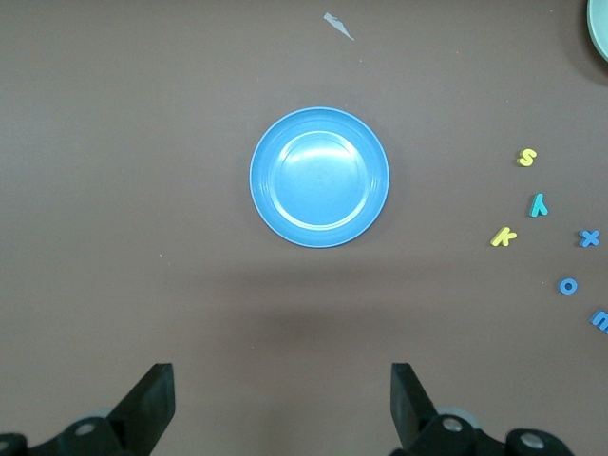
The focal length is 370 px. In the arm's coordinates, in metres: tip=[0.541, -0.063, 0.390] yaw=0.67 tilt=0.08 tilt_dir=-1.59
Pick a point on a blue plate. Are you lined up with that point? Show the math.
Blue plate: pixel (319, 177)
Spot straight below the gripper: (313, 236)
Error right in the image ≈ 0.011 m
Error up in the image ≈ 0.085 m
Image right, in the arm's axes = (cos(yaw), sin(yaw)) = (cos(0.67), sin(0.67)) = (0.784, 0.621)
Image up, in the arm's axes = (-sin(yaw), cos(yaw)) = (-0.621, 0.784)
Move = error right × image right + error up × image up = 0.011 × (0.784, 0.621) + 0.085 × (-0.621, 0.784) = (-0.044, 0.073) m
Target = tip + move = (0.541, -0.063) + (-0.044, 0.073) = (0.497, 0.010) m
Distance to move = √((-0.044)² + 0.073²) = 0.085 m
Lined up (within 0.02 m)? 0.085 ≥ 0.02, so no
